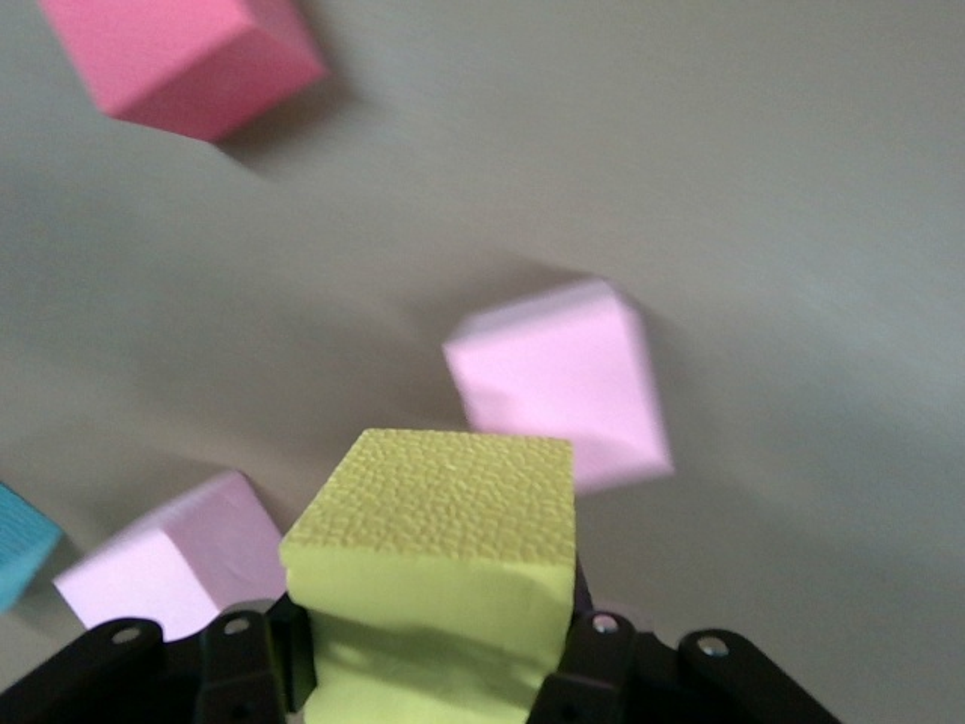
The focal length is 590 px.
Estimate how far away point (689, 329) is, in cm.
24.9
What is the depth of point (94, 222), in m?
0.26
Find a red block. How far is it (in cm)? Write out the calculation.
Position in the image: (187, 59)
Opposite edges: (77, 70), (324, 70)
Apparent size = 324 - 77 = 247 px
Real size ≈ 8.5 cm
Depth = focal length · real size / apparent size = 590 · 8.5 / 247 = 20.3 cm
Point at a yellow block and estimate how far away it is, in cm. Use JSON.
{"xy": [428, 513], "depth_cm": 12.7}
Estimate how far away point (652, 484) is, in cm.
26.8
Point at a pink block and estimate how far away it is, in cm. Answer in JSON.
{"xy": [558, 394], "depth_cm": 19.7}
